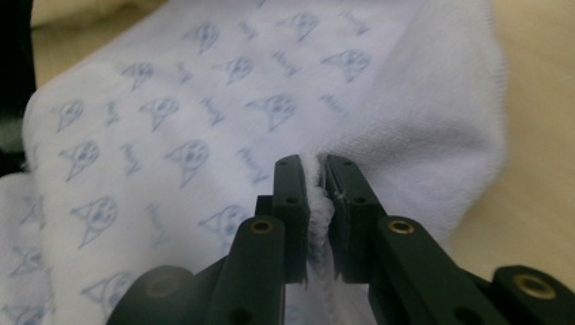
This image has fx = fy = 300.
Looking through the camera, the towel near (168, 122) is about 7.4 inches away.
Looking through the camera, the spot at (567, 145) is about 5.5 inches away.
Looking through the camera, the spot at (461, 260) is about 4.7 inches away.
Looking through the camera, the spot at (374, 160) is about 4.5 inches away.
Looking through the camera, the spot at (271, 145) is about 6.6 inches away.
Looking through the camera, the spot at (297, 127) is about 6.7 inches away.
